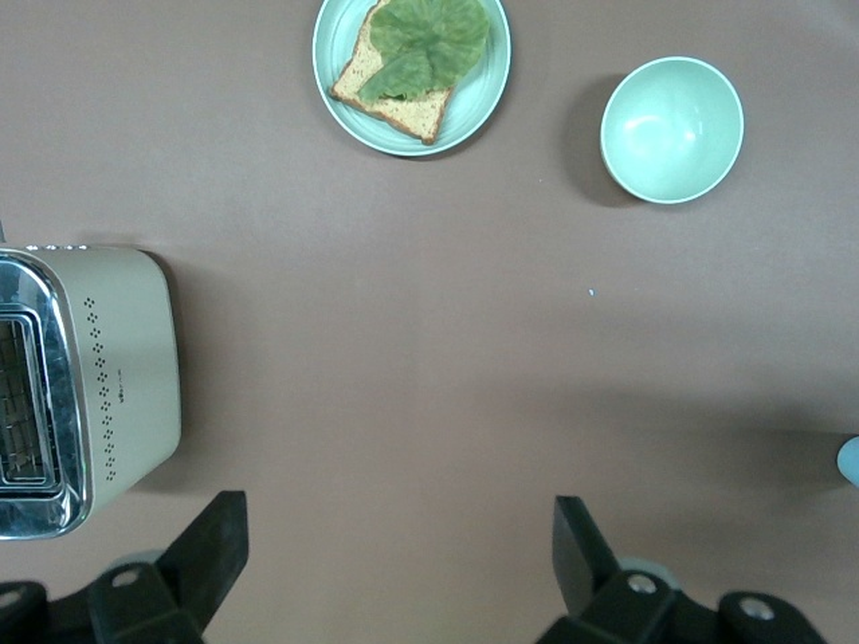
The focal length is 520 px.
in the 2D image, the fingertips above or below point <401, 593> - above
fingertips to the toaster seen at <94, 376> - 40.4 centimeters
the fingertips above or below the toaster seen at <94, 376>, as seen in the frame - below
